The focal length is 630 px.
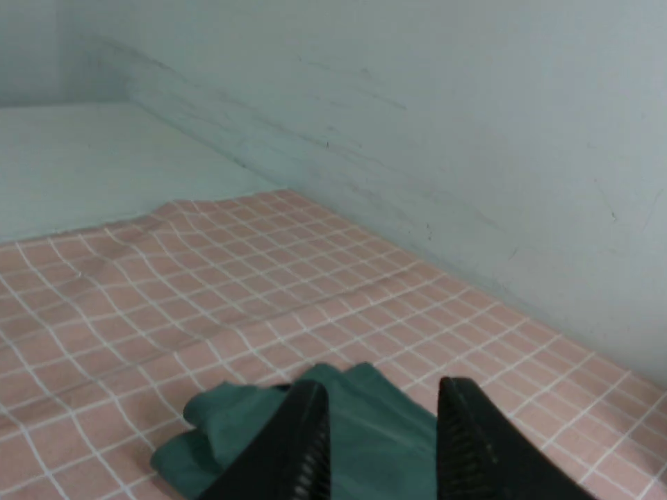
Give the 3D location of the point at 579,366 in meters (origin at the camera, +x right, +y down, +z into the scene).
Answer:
(0.302, 0.143, 0.760)

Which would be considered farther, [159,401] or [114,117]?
[114,117]

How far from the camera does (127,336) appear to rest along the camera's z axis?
27.30 inches

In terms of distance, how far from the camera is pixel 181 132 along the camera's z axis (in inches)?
54.87

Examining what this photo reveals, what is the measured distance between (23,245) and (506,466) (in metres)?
0.850

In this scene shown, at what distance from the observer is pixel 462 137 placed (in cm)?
88.0

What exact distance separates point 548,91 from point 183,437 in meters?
0.577

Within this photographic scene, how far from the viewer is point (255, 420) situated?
54.4cm

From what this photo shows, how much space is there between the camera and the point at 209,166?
4.046 feet

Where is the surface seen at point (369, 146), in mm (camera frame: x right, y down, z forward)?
(59, -166, 1014)

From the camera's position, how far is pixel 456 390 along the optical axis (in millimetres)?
107

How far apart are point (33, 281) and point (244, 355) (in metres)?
0.278

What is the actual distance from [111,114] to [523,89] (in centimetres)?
97.9

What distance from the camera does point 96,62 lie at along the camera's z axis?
160.8 cm

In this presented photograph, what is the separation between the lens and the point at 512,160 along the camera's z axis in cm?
83.0

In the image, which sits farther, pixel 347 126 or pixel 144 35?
pixel 144 35

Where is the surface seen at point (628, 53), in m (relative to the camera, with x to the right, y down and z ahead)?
(0.327, -0.219, 0.692)

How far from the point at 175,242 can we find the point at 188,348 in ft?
0.859

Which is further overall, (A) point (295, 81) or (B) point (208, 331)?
(A) point (295, 81)

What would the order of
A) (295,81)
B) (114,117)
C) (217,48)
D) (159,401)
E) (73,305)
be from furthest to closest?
(114,117), (217,48), (295,81), (73,305), (159,401)

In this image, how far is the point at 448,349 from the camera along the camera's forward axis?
0.751 metres

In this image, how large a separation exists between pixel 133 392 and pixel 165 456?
10.6cm

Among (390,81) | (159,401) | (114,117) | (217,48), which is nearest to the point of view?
(159,401)
